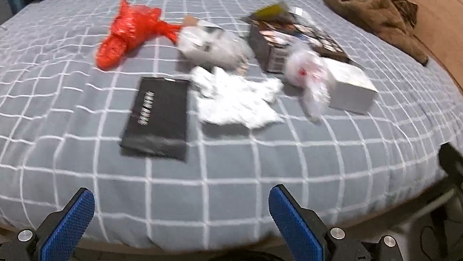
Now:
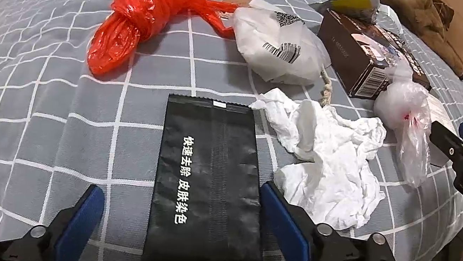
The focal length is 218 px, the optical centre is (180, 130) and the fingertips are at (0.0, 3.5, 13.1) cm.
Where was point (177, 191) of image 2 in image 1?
[141, 112]
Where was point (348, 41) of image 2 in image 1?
[259, 36]
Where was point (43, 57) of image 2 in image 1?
[65, 61]
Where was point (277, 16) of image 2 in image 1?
[206, 28]
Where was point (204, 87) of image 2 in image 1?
[162, 72]
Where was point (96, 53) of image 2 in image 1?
[101, 56]
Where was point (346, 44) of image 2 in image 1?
[259, 39]
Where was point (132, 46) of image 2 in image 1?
[122, 52]
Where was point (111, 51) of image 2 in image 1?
[109, 54]
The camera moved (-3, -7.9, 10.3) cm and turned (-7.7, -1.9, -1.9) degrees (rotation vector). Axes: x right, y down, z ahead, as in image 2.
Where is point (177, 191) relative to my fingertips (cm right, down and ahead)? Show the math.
In image 1: (141, 112)
Lens distortion: small
With the camera's turn undone = (141, 112) rotated by (7.7, 1.9, 1.9) degrees = (149, 81)
Parallax in y = 81 - 191 = -110 px
Pixels from centre = 81 - 130 = -49 px
Depth = (focal length * move down - pixels from centre * move ahead) / parallax = (218 * (-7.9) - (-49) * 10.3) / (-110) = (-1722.2 - (-504.7)) / (-110) = -1217.5 / (-110) = 11.1 cm
Right of the camera = (x - centre x) * depth / focal length = (177 - 180) * 11.1 / 218 = -0.2 cm
Down from the camera = (y - centre y) * depth / focal length = (191 - 130) * 11.1 / 218 = 3.1 cm
Offset = (right, down, depth) - fingertips = (-0.2, 3.1, 11.1) - (0.0, 3.5, 13.1) = (-0.2, -0.4, -2.0) cm
Between the fingers? yes
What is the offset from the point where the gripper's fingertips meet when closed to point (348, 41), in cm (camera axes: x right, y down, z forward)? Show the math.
In image 1: (259, 36)
Lens distortion: too large to triangulate
Estimated depth ~ 14.3 cm
Right of the camera ~ 15.5 cm
Down from the camera ~ -8.2 cm
Offset = (right, down, depth) - fingertips = (15.5, -8.2, 14.3) - (0.0, 3.5, 13.1) = (15.5, -11.7, 1.2) cm
Between the fingers? no
